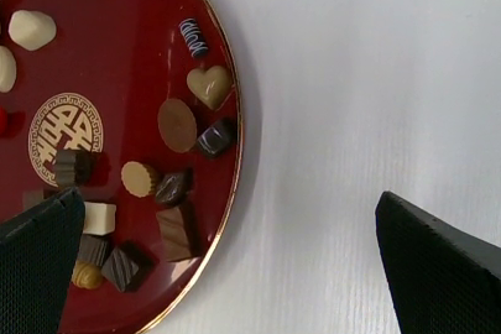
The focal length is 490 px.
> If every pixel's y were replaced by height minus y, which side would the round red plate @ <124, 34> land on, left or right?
Left
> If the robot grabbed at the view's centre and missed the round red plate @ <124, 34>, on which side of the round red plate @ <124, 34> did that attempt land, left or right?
Right
